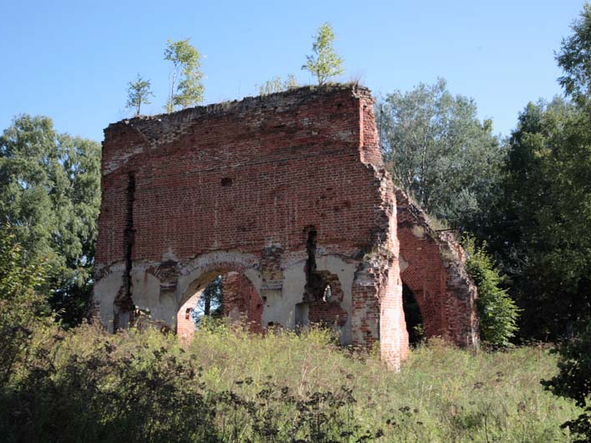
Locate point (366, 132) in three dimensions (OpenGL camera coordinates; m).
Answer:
(1.40, 1.76, -13.02)

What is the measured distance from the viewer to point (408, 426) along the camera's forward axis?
691 cm

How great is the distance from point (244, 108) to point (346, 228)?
140 inches

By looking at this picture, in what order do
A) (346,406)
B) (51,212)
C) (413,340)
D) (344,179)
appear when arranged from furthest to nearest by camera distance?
1. (51,212)
2. (413,340)
3. (344,179)
4. (346,406)

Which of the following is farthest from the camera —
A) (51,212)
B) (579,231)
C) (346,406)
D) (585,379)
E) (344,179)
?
(51,212)

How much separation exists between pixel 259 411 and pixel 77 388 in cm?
180

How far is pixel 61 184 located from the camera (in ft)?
98.3

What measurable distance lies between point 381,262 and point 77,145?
23358 mm

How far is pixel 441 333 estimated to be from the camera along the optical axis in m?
17.0

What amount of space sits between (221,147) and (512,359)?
755cm

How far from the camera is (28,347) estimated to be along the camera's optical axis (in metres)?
6.79

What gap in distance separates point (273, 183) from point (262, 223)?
87 centimetres

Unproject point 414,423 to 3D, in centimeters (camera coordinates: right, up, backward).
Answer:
(128, -218, -710)

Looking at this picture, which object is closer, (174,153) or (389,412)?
(389,412)

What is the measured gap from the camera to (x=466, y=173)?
1256 inches

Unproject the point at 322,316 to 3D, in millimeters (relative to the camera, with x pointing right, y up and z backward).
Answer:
(524, -1809, -12574)

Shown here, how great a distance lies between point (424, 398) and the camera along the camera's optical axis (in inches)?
333

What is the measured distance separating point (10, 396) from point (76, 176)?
26.4 m

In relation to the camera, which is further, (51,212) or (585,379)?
(51,212)

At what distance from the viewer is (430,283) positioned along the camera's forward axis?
17456 mm

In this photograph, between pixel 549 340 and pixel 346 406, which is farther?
pixel 549 340

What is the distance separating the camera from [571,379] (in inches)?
210

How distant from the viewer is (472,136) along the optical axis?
3371cm
